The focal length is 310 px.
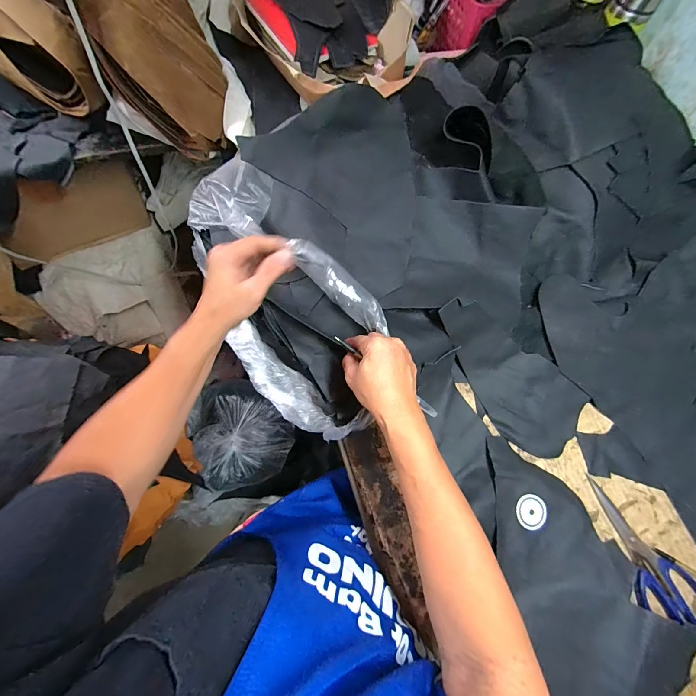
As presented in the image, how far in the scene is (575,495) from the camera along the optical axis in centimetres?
41.1

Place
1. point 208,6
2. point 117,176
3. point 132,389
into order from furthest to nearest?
point 117,176 > point 208,6 > point 132,389

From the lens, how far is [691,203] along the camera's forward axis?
0.462 meters

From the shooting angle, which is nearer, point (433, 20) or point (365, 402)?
point (365, 402)

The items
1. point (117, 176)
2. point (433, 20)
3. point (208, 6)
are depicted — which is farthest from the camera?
point (117, 176)

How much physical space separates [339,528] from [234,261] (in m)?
0.340

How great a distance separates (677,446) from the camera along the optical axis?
1.401ft

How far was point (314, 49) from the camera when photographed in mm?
465

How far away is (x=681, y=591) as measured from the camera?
38.1cm

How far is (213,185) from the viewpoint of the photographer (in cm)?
45.2

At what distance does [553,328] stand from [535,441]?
16.8 centimetres

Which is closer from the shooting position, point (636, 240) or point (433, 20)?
point (636, 240)

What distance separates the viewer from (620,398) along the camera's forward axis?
44.6 centimetres

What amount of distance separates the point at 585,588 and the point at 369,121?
2.087 feet

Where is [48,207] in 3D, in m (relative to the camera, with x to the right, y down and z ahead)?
(-0.695, -0.326, 0.730)

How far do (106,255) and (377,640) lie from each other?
3.515 ft

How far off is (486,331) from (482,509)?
8.90 inches

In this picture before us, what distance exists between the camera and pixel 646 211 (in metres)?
0.460

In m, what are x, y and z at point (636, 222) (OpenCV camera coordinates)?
(0.426, -0.185, 0.464)

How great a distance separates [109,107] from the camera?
52.2 cm

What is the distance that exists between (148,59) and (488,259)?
21.81 inches

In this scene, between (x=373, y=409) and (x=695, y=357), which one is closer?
(x=373, y=409)

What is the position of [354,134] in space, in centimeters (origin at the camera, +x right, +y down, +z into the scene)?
(0.9, -29.4, 43.4)
